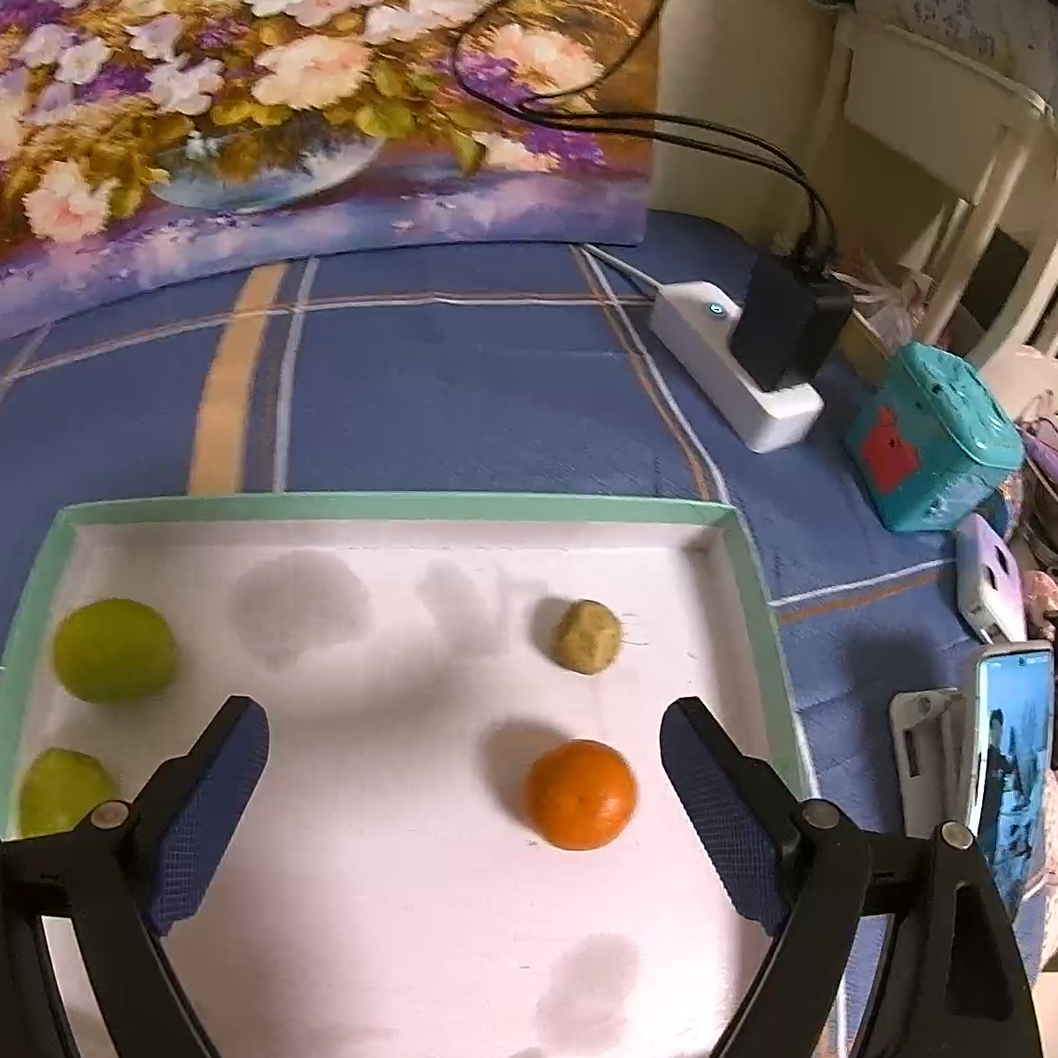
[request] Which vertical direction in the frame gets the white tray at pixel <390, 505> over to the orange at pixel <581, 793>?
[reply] Down.
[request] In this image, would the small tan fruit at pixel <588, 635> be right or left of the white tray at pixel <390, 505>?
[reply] Right.
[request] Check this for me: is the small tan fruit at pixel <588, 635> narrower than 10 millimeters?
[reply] No.
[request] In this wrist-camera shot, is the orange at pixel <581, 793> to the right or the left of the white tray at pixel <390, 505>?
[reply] Right.
